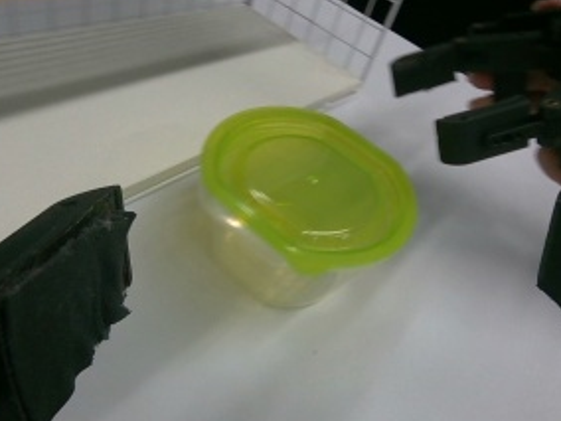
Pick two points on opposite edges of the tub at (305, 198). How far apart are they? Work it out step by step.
True size ≈ 10.4 cm
Opposite edges: (213, 246), (374, 146)
Apparent size = √((374 - 213)² + (246 - 146)²) = 190 px
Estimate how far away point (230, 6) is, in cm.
42.7
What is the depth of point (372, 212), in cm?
20.4
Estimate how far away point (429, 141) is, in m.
0.387
